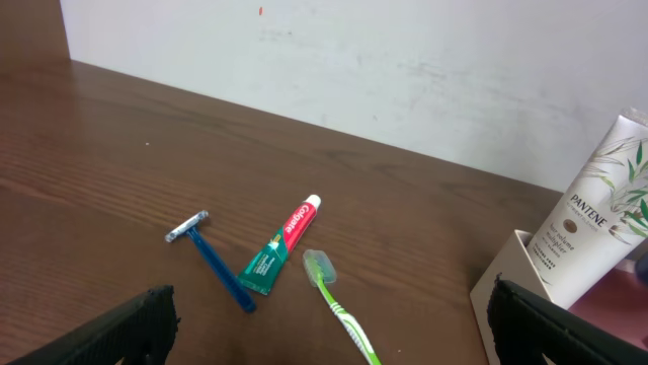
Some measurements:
Once the image is turned upside down by a half-turn rotation, is the red-and-green toothpaste tube seen at (257, 277) on the right or left of the white Pantene tube seen at (592, 229)? right
In a mirror-image copy of the picture, is the white Pantene tube seen at (592, 229) farther left than the red-and-green toothpaste tube seen at (257, 277)? yes
